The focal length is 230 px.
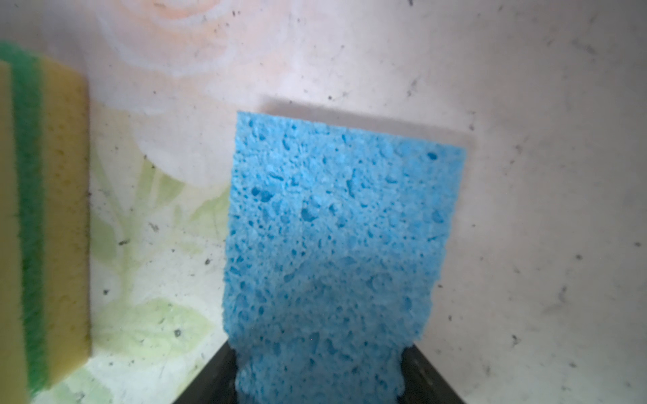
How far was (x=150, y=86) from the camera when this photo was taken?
91mm

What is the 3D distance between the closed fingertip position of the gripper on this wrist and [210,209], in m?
0.068

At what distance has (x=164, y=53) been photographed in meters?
0.089

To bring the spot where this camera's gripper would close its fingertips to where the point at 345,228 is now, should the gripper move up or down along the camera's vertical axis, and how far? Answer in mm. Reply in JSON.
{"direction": "up", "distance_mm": 46}

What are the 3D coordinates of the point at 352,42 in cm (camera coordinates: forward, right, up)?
(8.7, 1.4, 6.1)

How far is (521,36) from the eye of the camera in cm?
8.5

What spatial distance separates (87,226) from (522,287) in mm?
184

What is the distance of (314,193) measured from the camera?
0.244 feet

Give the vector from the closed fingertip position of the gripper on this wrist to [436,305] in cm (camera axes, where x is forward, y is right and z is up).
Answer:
(0.1, 5.1, 1.4)

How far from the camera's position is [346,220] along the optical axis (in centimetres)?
7.5

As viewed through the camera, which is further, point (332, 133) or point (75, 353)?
point (75, 353)

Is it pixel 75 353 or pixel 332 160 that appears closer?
pixel 332 160

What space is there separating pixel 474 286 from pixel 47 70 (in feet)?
0.579

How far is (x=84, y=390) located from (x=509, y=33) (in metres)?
0.228

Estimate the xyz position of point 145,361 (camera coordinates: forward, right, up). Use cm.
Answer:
(10.2, -7.8, -6.2)

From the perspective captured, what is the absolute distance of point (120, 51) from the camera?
90 millimetres

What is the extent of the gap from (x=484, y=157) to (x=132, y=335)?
0.542 ft

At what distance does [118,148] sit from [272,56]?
0.237 ft

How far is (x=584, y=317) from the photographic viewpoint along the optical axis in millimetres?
94

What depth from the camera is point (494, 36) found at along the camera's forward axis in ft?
0.280

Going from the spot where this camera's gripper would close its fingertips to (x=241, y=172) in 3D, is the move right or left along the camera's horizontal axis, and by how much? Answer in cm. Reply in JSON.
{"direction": "left", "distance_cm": 2.4}

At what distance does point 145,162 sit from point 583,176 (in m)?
0.175

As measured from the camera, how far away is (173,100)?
3.58 inches

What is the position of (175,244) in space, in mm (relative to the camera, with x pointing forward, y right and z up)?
(96, -60, -12)
